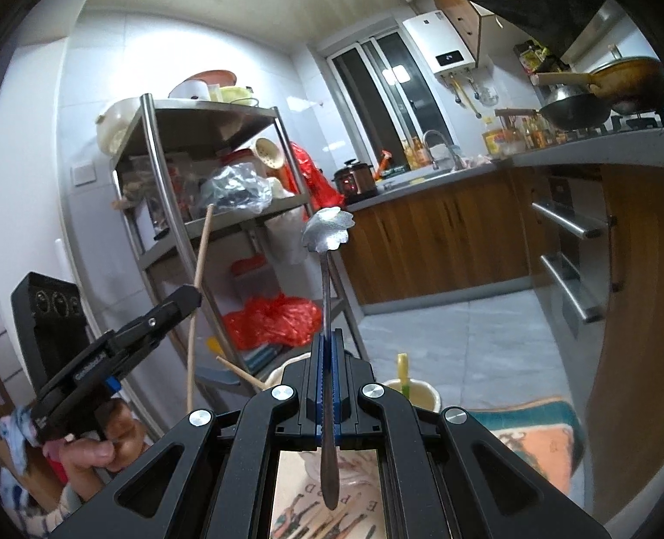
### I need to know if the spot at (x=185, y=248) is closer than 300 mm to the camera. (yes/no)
no

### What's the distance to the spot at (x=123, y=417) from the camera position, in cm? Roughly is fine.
Along the camera's viewing axis, the spot at (x=123, y=417) is 13 cm out.

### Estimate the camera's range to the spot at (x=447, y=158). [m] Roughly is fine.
The distance between the lens and the spot at (x=447, y=158) is 1.69 m.

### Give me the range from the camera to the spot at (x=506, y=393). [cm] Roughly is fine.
The distance from the camera to the spot at (x=506, y=393) is 76 cm.

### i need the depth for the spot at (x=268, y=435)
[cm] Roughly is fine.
In camera coordinates, the spot at (x=268, y=435) has a depth of 6 cm.

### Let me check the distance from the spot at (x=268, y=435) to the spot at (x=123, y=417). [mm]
The real-world distance between the spot at (x=268, y=435) and the spot at (x=123, y=417) is approximately 175 mm.

